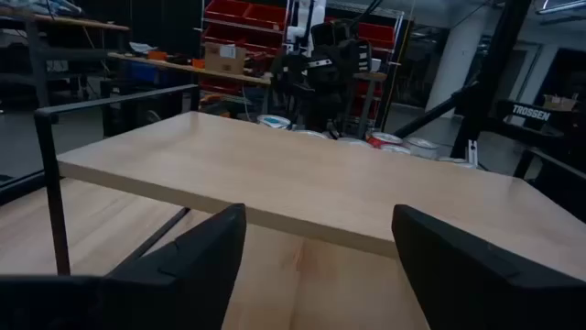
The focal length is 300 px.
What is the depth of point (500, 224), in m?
0.20
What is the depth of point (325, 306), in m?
0.30
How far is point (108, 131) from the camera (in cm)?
278.9
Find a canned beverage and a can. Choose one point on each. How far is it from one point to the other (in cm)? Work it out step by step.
Canned beverage: at (424, 148), depth ≈ 50.7 cm
Can: at (379, 138), depth ≈ 49.7 cm
Gap across the image ≈ 8.1 cm
Depth gap = 50.7 - 49.7 = 1.0 cm
Distance = √(gap across the image² + depth gap²) = √(8.1² + 1.0²) = 8.2 cm
